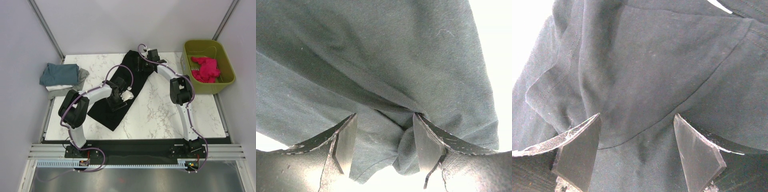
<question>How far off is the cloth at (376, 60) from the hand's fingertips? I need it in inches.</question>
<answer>Roughly 2.2 in</answer>
